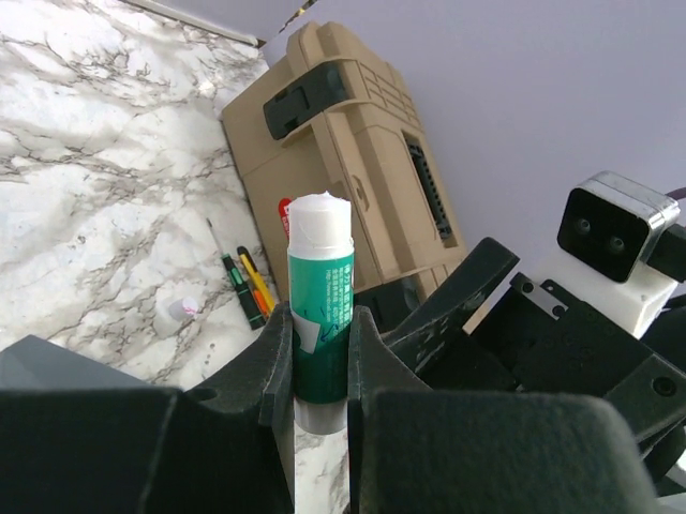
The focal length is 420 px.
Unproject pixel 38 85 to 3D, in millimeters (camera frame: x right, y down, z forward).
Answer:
(-290, -167, 391)

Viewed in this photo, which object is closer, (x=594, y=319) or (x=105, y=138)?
(x=594, y=319)

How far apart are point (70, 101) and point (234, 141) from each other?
207 millimetres

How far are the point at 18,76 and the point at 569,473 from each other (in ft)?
1.66

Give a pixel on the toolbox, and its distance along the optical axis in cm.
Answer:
(343, 140), 47.6 cm

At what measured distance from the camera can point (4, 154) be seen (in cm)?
34.6

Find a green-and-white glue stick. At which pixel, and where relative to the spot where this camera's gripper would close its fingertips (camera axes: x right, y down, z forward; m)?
(323,290), offset (0.000, -0.011, -0.030)

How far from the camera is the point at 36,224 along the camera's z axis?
0.35 meters

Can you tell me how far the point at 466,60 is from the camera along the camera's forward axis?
2.163 feet

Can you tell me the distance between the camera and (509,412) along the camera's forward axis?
0.109ft

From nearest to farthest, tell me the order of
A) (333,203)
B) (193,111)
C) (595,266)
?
(333,203) < (595,266) < (193,111)

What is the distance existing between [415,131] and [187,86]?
12.74 inches

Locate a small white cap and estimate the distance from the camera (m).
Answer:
(180, 308), 0.440 m

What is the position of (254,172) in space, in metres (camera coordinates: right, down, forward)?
(-0.125, -0.121, 0.570)

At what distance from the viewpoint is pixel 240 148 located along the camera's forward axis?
576mm

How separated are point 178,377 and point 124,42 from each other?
0.40 m

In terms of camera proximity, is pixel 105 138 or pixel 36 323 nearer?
pixel 36 323

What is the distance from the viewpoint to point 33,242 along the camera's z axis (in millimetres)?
343

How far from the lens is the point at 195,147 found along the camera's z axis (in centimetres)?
54.0

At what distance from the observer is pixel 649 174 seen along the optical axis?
581mm
